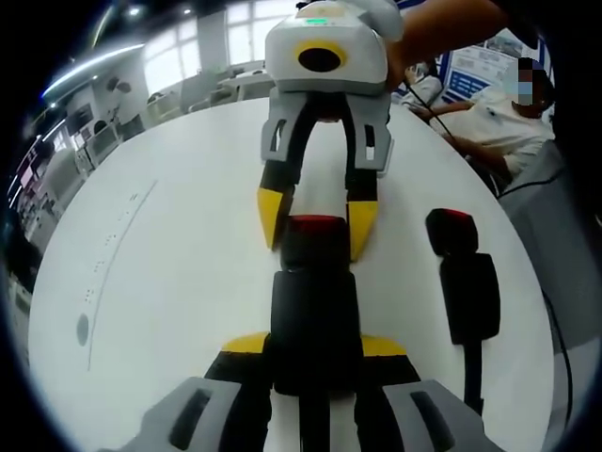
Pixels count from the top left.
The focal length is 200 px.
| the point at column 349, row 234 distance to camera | 150 mm |
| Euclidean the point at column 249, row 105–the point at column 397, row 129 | 415 mm |
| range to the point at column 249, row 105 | 465 mm |
